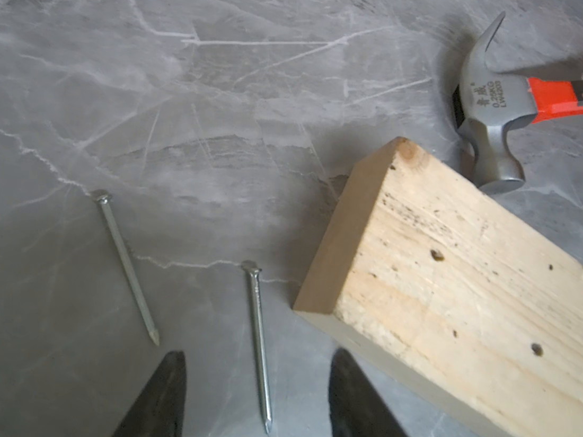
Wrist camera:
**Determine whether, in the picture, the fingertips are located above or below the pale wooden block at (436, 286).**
The fingertips appear below the pale wooden block at (436, 286) in the picture.

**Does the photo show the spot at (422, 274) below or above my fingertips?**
In the photo, the spot at (422, 274) is above the fingertips.

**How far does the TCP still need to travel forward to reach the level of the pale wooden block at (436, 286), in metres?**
0.041 metres or so.

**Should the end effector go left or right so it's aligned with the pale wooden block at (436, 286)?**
Hmm, right.

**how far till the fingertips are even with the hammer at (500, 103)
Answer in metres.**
It's 0.140 metres.

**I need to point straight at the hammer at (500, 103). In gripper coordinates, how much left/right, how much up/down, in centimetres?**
You'd move 14.3 centimetres to the right and 2.7 centimetres up.

